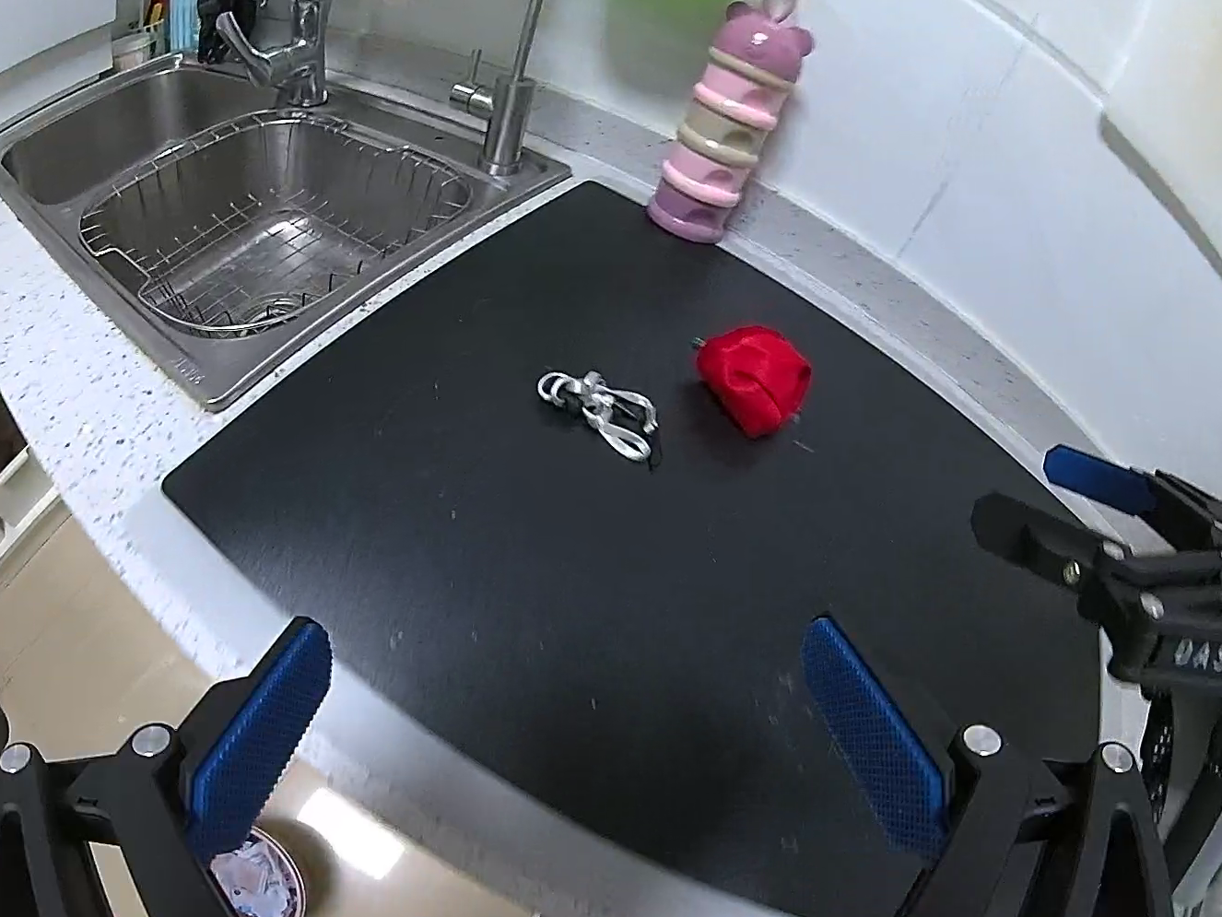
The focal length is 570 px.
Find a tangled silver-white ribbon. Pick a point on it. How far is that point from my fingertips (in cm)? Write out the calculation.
Where the fingertips would meet: at (559, 610), depth ≈ 13.1 cm
Tangled silver-white ribbon: at (599, 410), depth ≈ 31.8 cm
Ahead = object depth - fingertip depth = 31.8 - 13.1 = 18.7 cm
Right of the fingertips ≈ 2.2 cm
Down from the fingertips ≈ -6.4 cm
Distance = √(ahead² + right² + down²) = √(18.7² + 2.2² + (-6.4)²) = 19.9 cm
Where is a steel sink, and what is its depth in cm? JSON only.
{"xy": [257, 216], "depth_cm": 53.4}
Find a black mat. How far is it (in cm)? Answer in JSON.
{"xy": [562, 603], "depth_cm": 25.1}
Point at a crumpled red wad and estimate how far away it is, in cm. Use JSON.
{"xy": [754, 378], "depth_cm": 31.5}
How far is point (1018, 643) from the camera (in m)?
0.301
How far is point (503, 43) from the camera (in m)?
0.484
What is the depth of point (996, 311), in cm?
41.2
